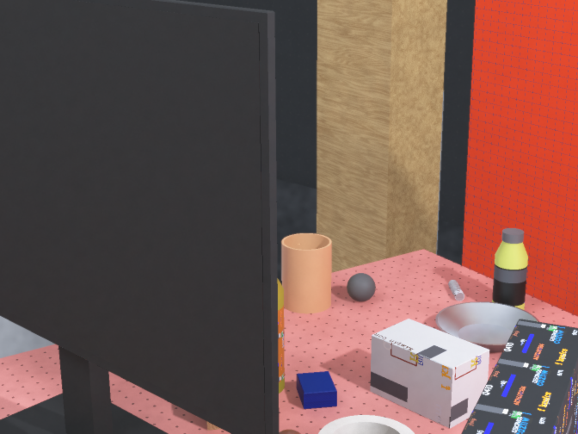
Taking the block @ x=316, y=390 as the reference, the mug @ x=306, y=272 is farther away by 0.24m.
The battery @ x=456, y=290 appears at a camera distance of 1.52m.
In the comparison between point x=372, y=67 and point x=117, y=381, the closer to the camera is point x=117, y=381.
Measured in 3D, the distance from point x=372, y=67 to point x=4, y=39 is 1.58m.
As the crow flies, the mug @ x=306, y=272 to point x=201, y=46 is 0.68m.
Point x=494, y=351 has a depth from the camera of 1.35m.
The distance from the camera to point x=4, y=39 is 1.01m.
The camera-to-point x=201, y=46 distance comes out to 0.82m.
